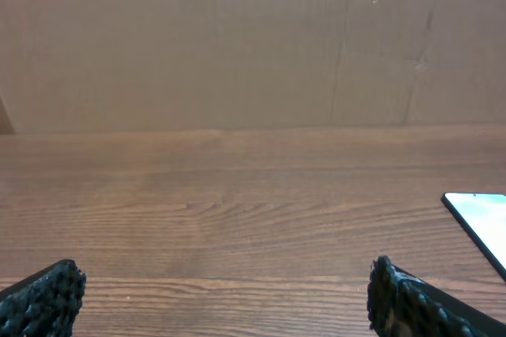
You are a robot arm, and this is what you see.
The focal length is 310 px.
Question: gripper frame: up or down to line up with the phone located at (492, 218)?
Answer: down

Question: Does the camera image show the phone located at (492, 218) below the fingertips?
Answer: no

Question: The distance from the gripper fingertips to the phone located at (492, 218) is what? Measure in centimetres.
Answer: 39.1 cm

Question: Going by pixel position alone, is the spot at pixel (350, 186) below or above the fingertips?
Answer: above

